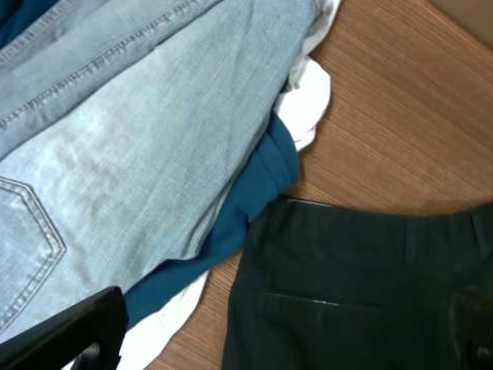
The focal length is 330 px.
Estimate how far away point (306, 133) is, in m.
0.330
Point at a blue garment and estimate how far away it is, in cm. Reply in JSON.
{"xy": [270, 173], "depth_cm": 30.3}
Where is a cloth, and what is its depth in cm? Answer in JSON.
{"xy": [95, 200], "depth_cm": 28.7}
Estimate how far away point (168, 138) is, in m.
0.304
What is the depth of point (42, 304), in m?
0.273
